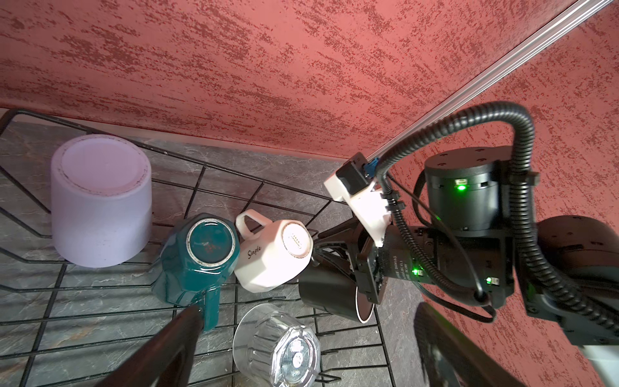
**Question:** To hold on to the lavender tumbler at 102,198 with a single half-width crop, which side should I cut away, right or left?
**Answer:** right

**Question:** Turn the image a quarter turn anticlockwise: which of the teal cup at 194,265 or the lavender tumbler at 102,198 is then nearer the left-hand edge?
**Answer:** the lavender tumbler

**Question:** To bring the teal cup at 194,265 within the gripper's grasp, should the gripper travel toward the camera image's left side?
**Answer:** yes

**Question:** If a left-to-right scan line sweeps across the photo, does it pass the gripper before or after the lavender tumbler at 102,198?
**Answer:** after

